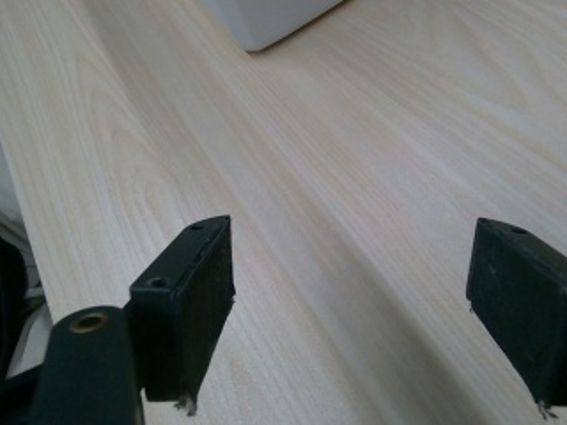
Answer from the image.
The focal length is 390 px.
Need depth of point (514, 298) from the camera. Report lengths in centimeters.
Around 7.8 cm.
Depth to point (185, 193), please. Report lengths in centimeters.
Around 20.4 cm.
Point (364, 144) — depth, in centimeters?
Around 18.4 cm.
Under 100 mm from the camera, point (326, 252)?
No.
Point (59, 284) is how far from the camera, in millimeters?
Around 202 mm.
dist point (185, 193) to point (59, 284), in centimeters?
Around 7.8 cm.
